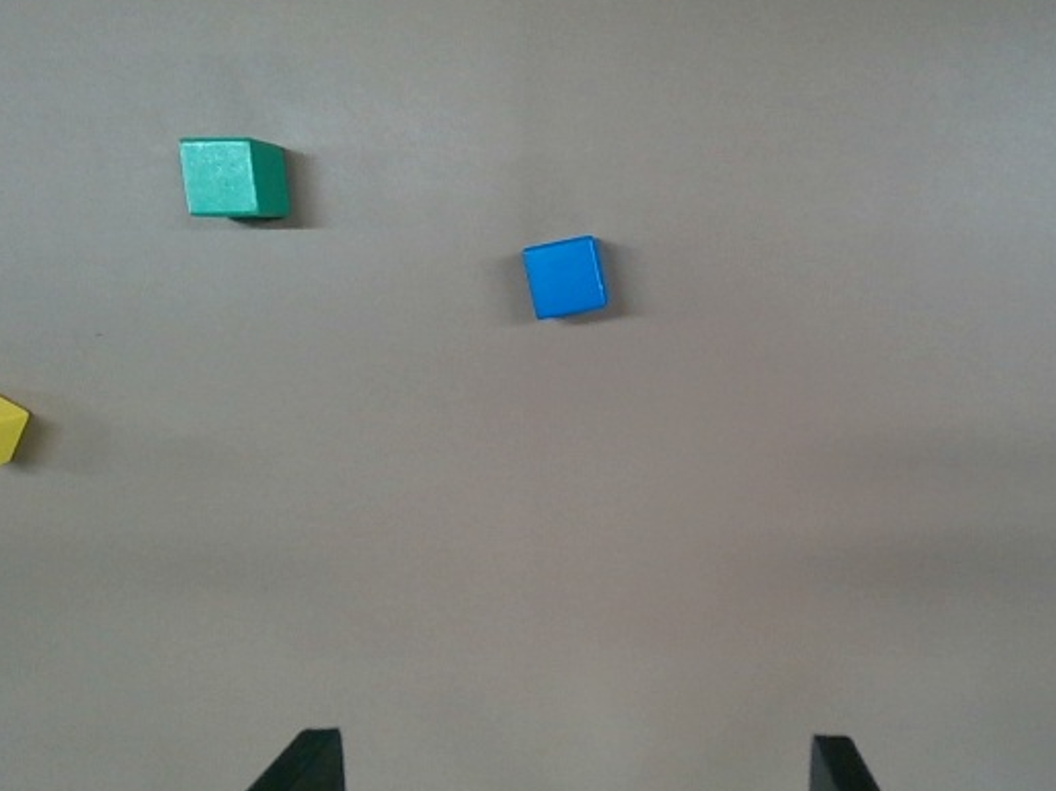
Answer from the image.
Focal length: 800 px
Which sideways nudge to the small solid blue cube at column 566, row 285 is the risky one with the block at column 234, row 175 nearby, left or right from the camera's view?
left
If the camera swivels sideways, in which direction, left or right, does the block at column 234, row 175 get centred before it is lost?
left
